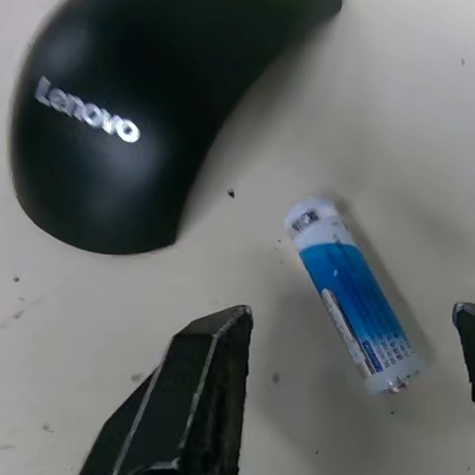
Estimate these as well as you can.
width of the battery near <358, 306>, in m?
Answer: The battery near <358, 306>: about 0.014 m.
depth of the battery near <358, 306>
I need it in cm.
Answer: 11.1 cm or so.
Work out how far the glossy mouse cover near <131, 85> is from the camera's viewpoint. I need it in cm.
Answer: It's about 11.0 cm away.
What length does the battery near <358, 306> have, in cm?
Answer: It's 5.2 cm long.
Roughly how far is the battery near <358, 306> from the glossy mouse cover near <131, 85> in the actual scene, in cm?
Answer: Roughly 7.4 cm.
